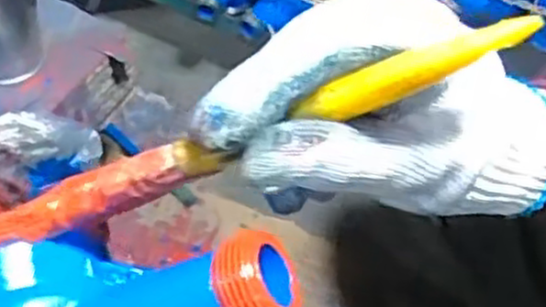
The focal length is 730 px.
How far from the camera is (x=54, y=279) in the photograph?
0.809ft

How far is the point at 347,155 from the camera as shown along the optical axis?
0.749ft

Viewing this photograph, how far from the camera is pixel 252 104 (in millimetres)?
223

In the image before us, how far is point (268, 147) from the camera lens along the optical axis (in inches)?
8.48

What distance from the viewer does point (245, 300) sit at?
222mm

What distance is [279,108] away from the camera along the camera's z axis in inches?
8.66

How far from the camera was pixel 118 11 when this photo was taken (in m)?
1.060

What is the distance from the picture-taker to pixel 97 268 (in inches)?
10.12
